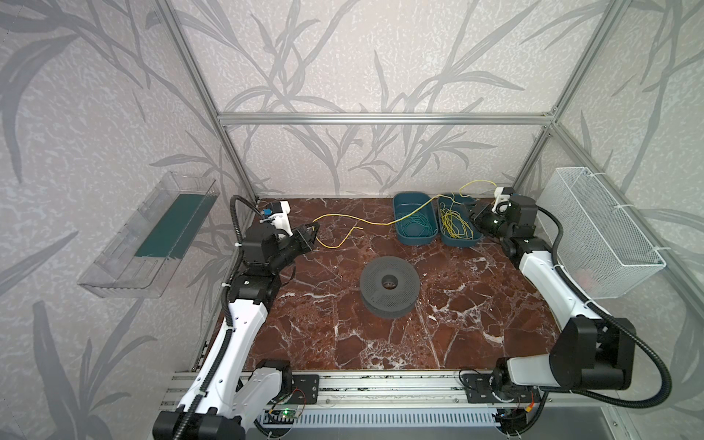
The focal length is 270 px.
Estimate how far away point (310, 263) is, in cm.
102.1
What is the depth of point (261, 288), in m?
0.53
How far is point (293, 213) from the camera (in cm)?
118.7
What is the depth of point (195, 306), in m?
0.88
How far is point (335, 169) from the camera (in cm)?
117.1
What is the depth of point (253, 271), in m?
0.56
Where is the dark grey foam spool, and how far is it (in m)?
(394, 292), 0.873 m
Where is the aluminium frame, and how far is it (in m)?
(245, 176), 1.157 m
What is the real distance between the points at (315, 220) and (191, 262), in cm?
46.2
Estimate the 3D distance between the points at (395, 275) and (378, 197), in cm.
45.6
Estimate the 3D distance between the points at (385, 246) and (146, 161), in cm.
78.6
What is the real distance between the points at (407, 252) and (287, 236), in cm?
52.9
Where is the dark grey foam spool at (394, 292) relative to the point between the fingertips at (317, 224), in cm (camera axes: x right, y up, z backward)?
22.3, -22.1, -13.1
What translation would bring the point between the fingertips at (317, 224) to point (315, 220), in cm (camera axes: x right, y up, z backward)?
-0.4, 1.1, 0.4
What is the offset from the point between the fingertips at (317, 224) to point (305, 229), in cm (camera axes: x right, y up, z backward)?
-1.2, -1.1, 9.1
